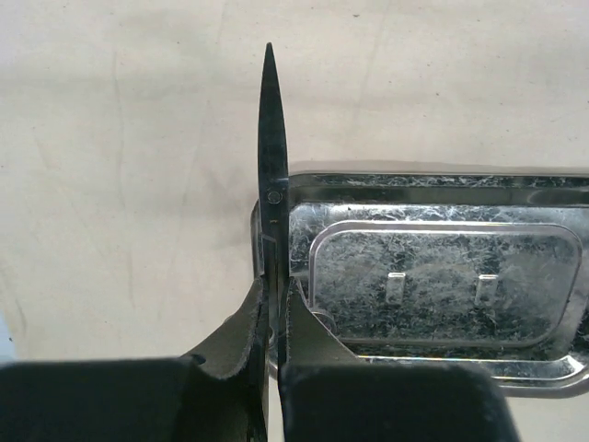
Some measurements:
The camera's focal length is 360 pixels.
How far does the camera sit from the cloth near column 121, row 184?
Approximately 225 millimeters.
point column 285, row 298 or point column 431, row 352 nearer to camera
Pretty sure it's point column 285, row 298.
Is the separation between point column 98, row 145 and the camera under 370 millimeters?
Yes
